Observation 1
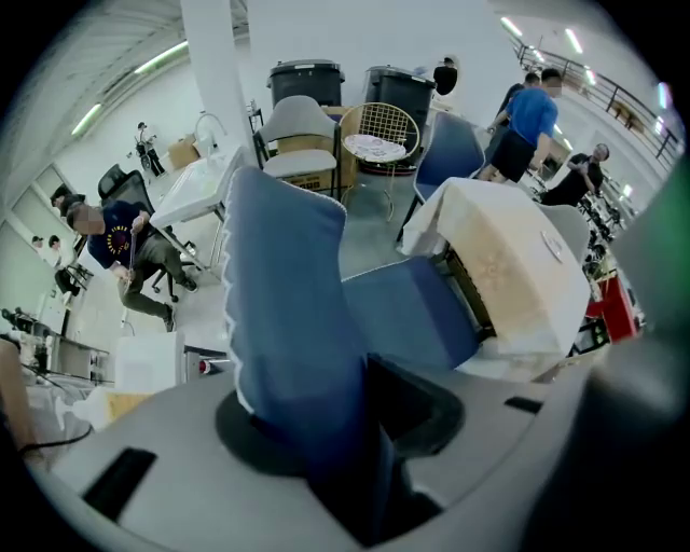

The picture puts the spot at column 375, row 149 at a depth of 91 cm.
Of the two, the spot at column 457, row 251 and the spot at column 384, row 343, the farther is the spot at column 457, row 251.
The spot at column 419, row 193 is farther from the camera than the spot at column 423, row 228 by 14 cm.
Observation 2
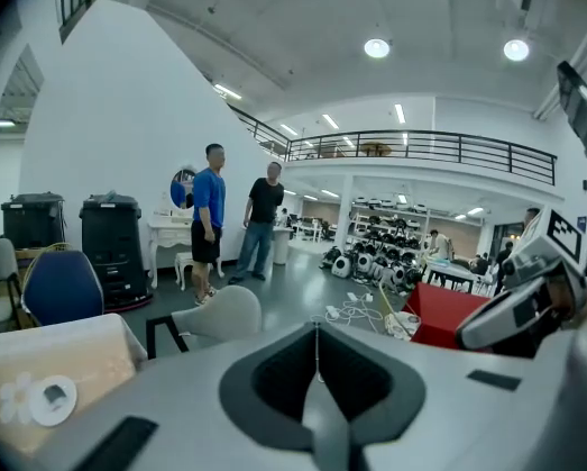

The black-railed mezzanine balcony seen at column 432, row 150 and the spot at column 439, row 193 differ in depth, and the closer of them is the black-railed mezzanine balcony seen at column 432, row 150.
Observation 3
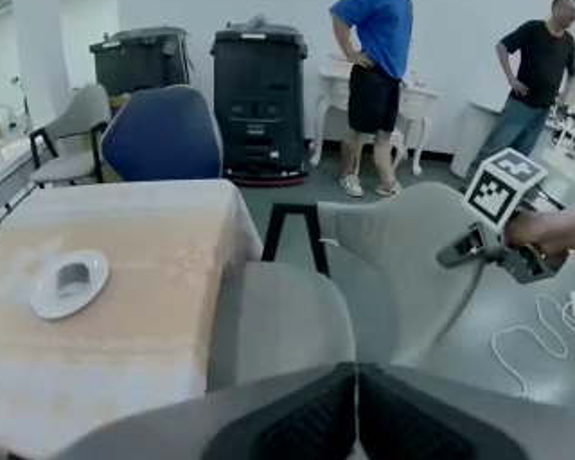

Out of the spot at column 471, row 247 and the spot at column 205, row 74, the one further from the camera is the spot at column 205, row 74.
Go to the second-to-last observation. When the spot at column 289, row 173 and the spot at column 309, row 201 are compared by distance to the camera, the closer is the spot at column 289, row 173.
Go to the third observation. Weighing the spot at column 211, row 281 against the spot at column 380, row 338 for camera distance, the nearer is the spot at column 211, row 281.
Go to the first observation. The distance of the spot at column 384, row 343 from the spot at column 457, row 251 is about 39 cm.
